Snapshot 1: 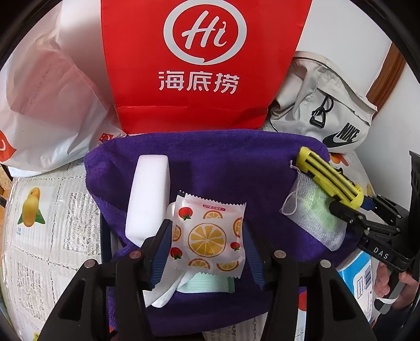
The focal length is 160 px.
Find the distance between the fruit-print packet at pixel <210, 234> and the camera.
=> 11.8 cm.
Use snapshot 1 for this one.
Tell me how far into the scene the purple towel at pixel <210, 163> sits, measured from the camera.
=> 21.2 cm.
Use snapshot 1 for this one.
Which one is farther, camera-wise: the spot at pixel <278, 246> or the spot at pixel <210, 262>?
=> The spot at pixel <278, 246>.
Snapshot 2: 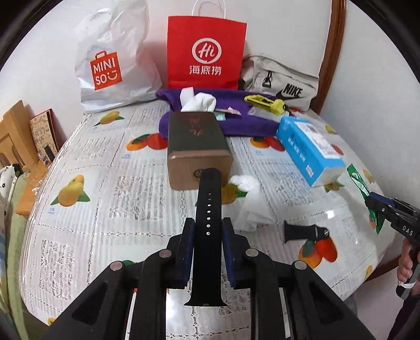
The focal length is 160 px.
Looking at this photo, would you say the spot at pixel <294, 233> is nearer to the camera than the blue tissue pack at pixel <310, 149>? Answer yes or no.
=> Yes.
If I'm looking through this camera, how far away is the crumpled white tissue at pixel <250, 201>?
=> 20.3 cm.
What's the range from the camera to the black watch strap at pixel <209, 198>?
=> 13.8 cm.
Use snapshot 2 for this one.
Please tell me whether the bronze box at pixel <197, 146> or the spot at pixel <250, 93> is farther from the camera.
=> The spot at pixel <250, 93>.
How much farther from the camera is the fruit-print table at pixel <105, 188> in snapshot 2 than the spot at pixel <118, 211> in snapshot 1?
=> 7.4 cm.
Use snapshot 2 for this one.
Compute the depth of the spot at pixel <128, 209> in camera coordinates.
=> 19.4 cm.
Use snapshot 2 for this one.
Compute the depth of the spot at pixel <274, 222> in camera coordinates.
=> 20.3 cm.
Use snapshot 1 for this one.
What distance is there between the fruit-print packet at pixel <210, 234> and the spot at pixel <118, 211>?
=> 8.9 cm.
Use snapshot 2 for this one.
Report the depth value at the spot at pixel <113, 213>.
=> 18.6 cm.
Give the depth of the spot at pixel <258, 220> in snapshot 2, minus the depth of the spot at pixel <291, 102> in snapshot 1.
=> -3.6 cm.
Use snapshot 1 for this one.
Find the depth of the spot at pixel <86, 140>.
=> 16.7 cm.
